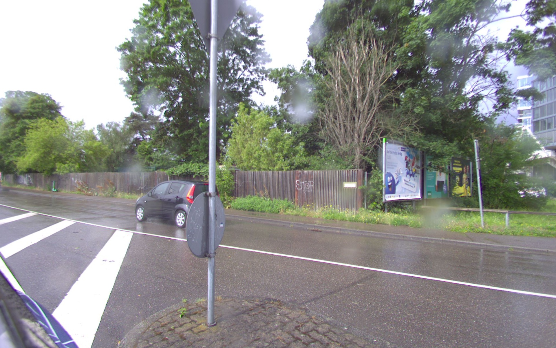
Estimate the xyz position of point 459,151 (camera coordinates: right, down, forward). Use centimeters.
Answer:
(833, -94, 1299)

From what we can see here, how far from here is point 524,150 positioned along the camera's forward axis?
21185 millimetres

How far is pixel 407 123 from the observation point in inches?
546

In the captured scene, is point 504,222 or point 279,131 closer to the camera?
point 504,222

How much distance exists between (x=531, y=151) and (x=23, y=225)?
29.1 m

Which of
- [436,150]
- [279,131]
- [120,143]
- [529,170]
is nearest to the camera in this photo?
[436,150]

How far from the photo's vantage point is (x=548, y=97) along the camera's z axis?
11.9 meters

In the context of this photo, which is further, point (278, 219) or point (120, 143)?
point (120, 143)

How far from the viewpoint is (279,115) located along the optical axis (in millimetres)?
18350

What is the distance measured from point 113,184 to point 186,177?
9.80 metres

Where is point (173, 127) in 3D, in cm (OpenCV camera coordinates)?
(-1043, -457, 3010)

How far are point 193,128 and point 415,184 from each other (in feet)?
80.0

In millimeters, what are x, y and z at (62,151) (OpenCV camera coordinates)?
(-23603, -2288, 32317)

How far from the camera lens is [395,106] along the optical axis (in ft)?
54.0

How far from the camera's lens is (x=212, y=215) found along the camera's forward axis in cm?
875

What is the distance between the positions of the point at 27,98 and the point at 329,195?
45.1 m

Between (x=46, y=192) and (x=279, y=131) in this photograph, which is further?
(x=46, y=192)

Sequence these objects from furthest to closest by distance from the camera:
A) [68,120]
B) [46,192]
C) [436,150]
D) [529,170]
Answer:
[68,120] → [46,192] → [529,170] → [436,150]

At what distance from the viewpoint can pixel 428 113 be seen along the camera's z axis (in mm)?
14015

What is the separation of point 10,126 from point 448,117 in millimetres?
47315

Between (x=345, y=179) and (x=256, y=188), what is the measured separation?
16.5 ft

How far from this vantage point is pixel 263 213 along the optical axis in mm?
13943

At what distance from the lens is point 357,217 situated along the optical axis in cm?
1139
